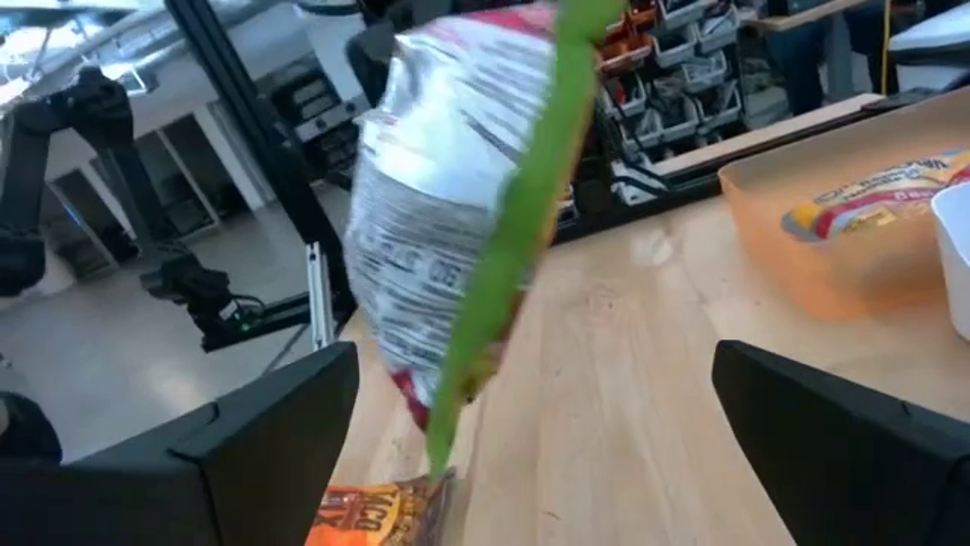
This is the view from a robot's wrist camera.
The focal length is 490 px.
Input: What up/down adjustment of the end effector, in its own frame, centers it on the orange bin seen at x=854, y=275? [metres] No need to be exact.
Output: 0.05 meters down
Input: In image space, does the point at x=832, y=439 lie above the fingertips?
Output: No
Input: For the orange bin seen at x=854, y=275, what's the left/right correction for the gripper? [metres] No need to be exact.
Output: 0.23 meters right
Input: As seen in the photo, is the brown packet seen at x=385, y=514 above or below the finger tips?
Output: Below
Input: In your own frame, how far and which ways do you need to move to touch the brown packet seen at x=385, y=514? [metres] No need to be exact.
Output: 0.08 meters left, then 0.20 meters down, then 0.14 meters forward
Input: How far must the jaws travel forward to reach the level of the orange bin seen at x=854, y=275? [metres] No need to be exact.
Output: About 0.20 meters
